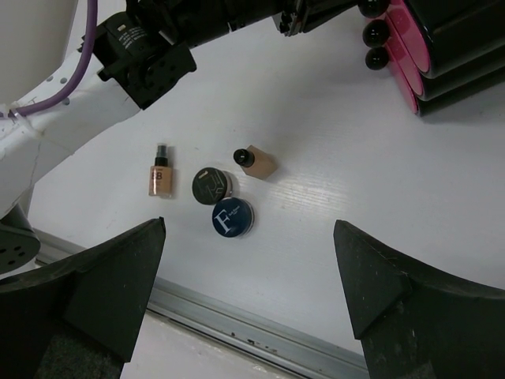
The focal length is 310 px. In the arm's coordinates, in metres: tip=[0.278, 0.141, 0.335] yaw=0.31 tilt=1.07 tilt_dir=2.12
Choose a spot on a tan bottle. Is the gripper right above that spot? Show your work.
Tan bottle: at (256, 163)
Where the gripper would land: (347, 232)
Error right in the image ≈ -0.110 m
Error up in the image ≈ 0.094 m
Image right, in the arm's axes = (cos(yaw), sin(yaw)) = (cos(0.31), sin(0.31)) = (0.952, 0.305)
Image up, in the arm's axes = (-sin(yaw), cos(yaw)) = (-0.305, 0.952)
Move = error right × image right + error up × image up = -0.110 × (0.952, 0.305) + 0.094 × (-0.305, 0.952) = (-0.133, 0.056) m
Goal = tip + move = (0.278, 0.141) + (-0.133, 0.056) = (0.145, 0.197) m
Distance to move = √((-0.133)² + 0.056²) = 0.144 m
Lined up (within 0.02 m)? 0.144 ≥ 0.02, so no
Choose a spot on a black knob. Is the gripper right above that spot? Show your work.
Black knob: at (377, 57)
Where the gripper would land: (347, 232)
Error right in the image ≈ 0.055 m
Error up in the image ≈ 0.228 m
Image right, in the arm's axes = (cos(yaw), sin(yaw)) = (cos(0.31), sin(0.31)) = (0.952, 0.305)
Image up, in the arm's axes = (-sin(yaw), cos(yaw)) = (-0.305, 0.952)
Move = error right × image right + error up × image up = 0.055 × (0.952, 0.305) + 0.228 × (-0.305, 0.952) = (-0.017, 0.234) m
Goal = tip + move = (0.278, 0.141) + (-0.017, 0.234) = (0.261, 0.375) m
Distance to move = √((-0.017)² + 0.234²) = 0.235 m
Lined up (within 0.02 m)? 0.235 ≥ 0.02, so no
